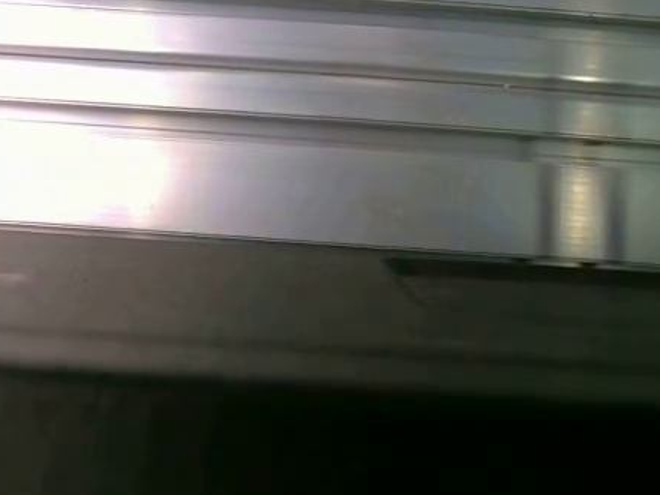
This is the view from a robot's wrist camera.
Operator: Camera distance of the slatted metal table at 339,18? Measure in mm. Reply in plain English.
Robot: The depth of the slatted metal table at 339,18 is 193 mm.
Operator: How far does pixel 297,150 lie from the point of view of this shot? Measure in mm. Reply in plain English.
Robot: Seen from the camera, pixel 297,150 lies at a depth of 198 mm.
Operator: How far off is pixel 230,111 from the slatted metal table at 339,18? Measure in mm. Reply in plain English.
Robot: From the slatted metal table at 339,18 to pixel 230,111 it is 47 mm.
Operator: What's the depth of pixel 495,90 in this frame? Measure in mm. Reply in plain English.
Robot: The camera is separated from pixel 495,90 by 192 mm.
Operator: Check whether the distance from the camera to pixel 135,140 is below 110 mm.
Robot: No
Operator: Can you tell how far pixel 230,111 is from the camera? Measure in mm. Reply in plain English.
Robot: Pixel 230,111 lies at roughly 197 mm from the camera.
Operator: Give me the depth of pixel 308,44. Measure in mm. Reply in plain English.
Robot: The distance between the lens and pixel 308,44 is 194 mm.
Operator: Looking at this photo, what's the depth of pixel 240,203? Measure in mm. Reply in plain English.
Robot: Looking through the camera, pixel 240,203 is about 200 mm away.
